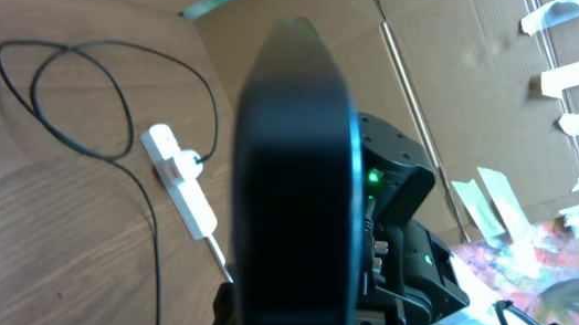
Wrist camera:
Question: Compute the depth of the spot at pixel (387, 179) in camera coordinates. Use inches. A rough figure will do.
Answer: Close to 9in.

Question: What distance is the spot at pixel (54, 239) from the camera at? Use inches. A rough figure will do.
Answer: It's roughly 16in from the lens.

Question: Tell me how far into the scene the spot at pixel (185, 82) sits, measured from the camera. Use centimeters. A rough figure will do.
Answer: That's 80cm.

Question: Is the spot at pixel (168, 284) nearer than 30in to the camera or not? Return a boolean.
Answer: true

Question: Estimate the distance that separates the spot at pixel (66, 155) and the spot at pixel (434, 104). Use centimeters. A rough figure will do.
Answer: About 76cm.

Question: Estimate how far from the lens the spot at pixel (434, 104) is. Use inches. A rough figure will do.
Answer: The spot at pixel (434, 104) sits about 34in away.

